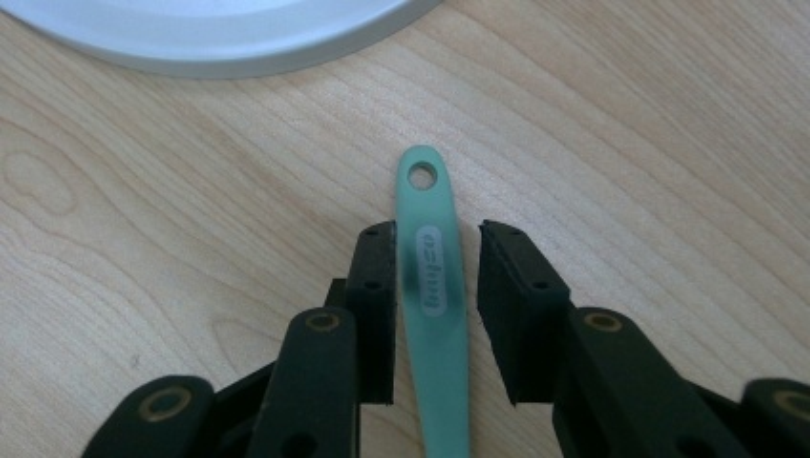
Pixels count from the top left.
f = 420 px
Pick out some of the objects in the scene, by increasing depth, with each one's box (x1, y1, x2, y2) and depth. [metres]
- white plate: [0, 0, 441, 78]; 0.112 m
- green plastic utensil: [395, 145, 470, 458]; 0.118 m

